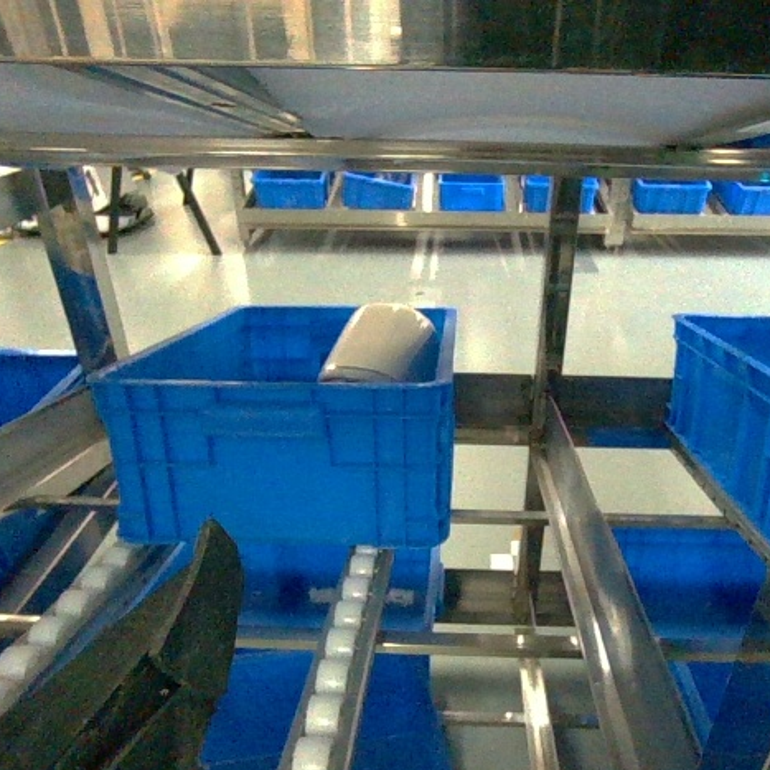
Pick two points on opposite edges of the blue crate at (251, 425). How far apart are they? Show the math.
True span ~ 30.9 cm
Opposite edges: (105, 423), (451, 428)
Span in the image = sqrt((451 - 105)**2 + (428 - 423)**2) = 346 px
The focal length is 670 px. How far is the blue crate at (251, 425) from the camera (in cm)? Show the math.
Distance = focal length * true span / span in the image = 670 * 30.9 / 346 = 59.8 cm
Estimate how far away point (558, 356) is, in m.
0.973
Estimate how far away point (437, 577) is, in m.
1.045
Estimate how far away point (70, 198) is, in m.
0.859
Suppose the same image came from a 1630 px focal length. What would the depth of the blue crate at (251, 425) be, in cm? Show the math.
Distance = focal length * true span / span in the image = 1630 * 30.9 / 346 = 145.6 cm
